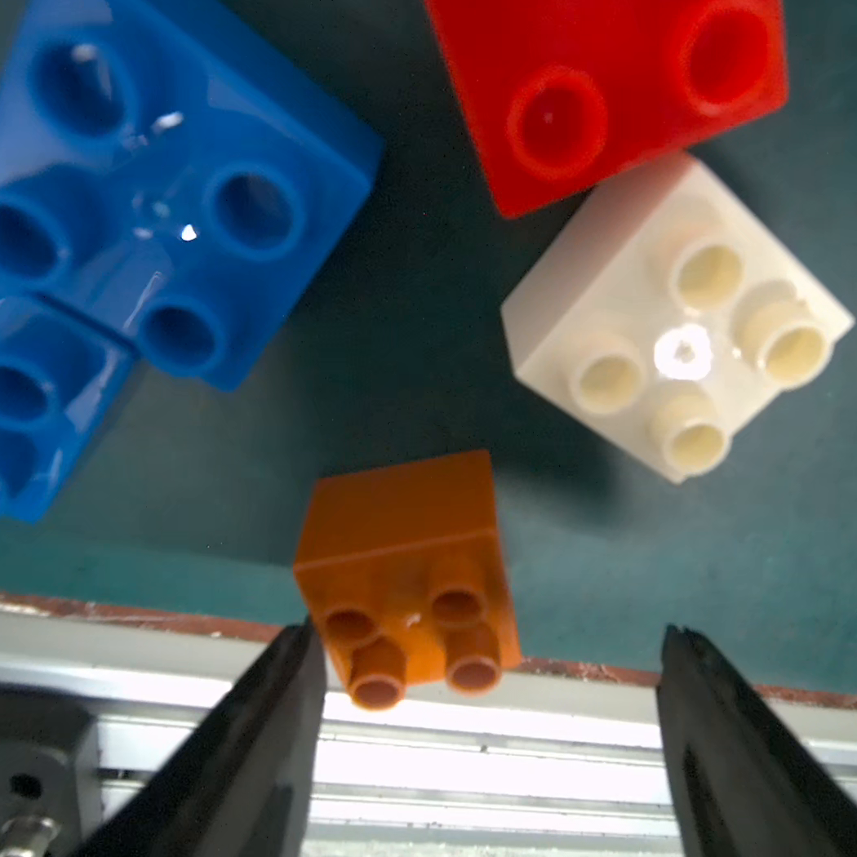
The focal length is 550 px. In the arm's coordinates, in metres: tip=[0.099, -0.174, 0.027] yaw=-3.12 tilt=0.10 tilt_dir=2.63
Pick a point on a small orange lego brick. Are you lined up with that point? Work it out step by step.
Small orange lego brick: at (401, 573)
Going straight down, the gripper lands at: (494, 664)
Gap right in the picture ≈ -0.014 m
Gap up in the picture ≈ 0.023 m
Picture right, in the arm's axes = (cos(yaw), sin(yaw)) = (cos(-3.12), sin(-3.12)) = (-1.000, -0.022)
Picture up, in the arm's axes = (-sin(yaw), cos(yaw)) = (0.022, -1.000)
Move = gap right × picture right + gap up × picture up = -0.014 × (-1.000, -0.022) + 0.023 × (0.022, -1.000) = (0.015, -0.023) m
New position = tip + move = (0.099, -0.174) + (0.015, -0.023) = (0.114, -0.197) m
Length of the move = √(0.015² + (-0.023)²) = 0.027 m
Lined up (within 0.02 m)? 0.027 ≥ 0.02, so no
